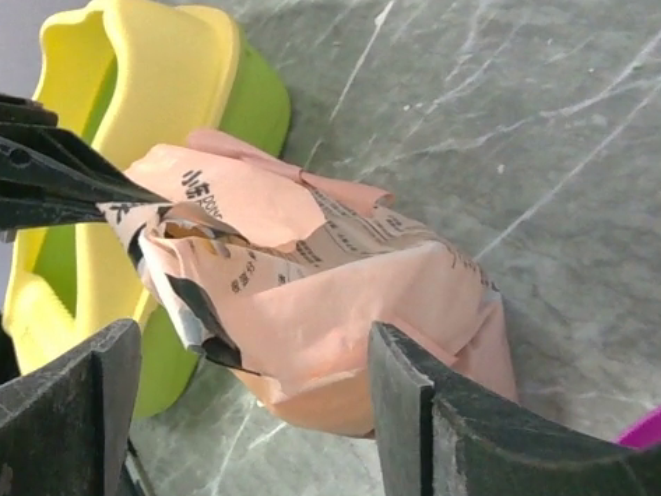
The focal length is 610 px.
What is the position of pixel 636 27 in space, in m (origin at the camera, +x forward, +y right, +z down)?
(0.316, 0.151, -0.110)

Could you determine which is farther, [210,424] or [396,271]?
[210,424]

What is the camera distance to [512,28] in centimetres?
37.0

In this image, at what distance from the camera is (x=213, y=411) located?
0.47 metres

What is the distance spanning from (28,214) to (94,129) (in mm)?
386

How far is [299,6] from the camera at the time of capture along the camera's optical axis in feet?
1.79

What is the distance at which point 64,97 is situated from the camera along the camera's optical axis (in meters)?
0.59

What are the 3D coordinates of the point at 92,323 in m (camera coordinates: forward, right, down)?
(0.417, -0.169, 0.054)

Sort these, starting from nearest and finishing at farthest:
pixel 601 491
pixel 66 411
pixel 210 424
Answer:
1. pixel 601 491
2. pixel 66 411
3. pixel 210 424

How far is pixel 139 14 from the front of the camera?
16.17 inches

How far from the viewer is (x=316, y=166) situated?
463 millimetres

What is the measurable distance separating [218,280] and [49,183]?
4.50 inches

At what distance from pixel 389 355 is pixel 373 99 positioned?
34.5cm

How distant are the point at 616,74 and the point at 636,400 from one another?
6.27 inches

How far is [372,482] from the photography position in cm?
34.4

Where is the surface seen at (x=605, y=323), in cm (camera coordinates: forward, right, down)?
(28.4, 12.3, 3.4)

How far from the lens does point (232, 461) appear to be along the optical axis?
0.43m

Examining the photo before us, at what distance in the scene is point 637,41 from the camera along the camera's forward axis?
0.31 metres

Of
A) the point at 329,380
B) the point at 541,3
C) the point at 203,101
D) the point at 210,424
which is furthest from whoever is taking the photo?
the point at 210,424

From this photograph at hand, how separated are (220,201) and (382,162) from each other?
161mm

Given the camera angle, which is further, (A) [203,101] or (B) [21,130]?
(A) [203,101]

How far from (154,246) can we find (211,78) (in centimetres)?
23.9

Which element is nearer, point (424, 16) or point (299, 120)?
point (424, 16)
